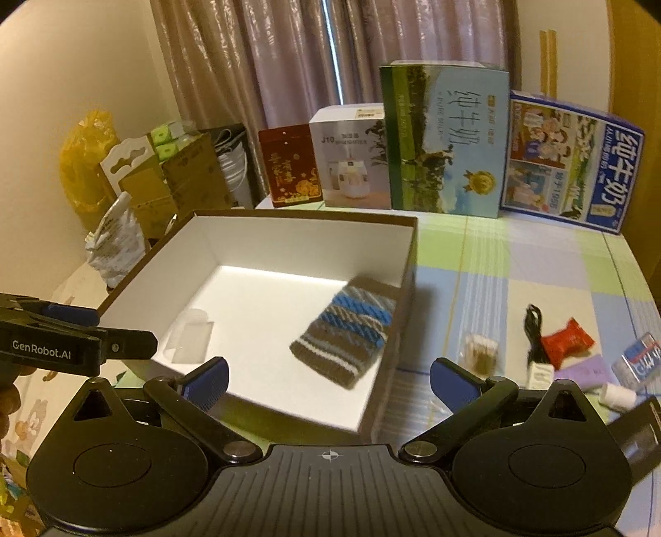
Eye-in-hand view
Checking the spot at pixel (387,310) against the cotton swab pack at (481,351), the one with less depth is the cotton swab pack at (481,351).
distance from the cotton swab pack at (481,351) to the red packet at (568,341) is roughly 120 mm
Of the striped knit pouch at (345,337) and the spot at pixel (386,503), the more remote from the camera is the striped knit pouch at (345,337).
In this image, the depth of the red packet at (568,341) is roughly 276 mm.
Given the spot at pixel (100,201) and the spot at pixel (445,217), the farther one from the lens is the spot at pixel (100,201).
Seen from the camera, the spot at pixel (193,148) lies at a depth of 1054 mm.
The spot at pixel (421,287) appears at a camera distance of 416 mm.
